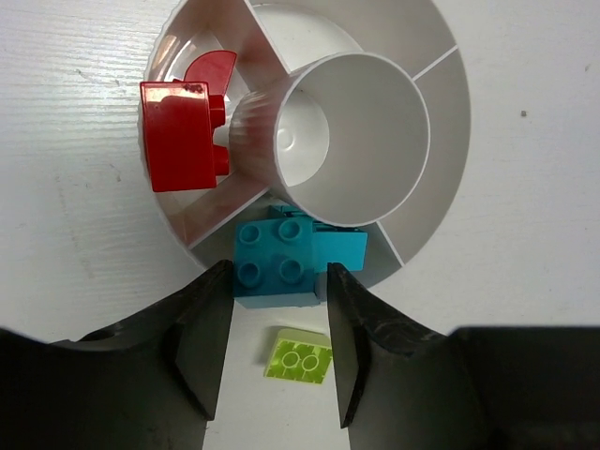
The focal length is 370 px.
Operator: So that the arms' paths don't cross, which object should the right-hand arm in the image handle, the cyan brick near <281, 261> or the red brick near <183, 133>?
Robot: the cyan brick
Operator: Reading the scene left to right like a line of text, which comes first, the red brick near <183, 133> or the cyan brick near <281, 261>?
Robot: the red brick
